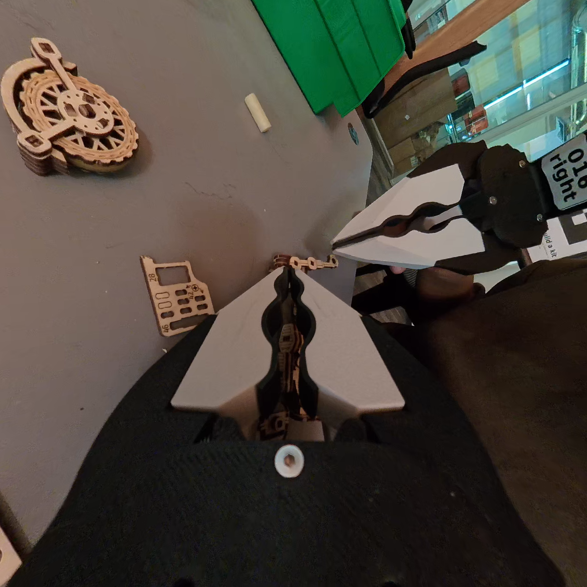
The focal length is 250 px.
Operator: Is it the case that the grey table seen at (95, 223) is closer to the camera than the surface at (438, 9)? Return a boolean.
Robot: True
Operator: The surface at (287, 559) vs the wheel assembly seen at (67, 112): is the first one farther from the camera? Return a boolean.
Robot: False
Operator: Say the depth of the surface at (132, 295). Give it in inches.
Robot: About 4.2 in
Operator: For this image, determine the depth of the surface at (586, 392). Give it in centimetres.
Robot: About 16.7 cm
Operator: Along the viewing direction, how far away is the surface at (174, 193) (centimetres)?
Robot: About 13.2 cm
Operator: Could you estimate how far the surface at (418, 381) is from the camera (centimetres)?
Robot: About 7.1 cm
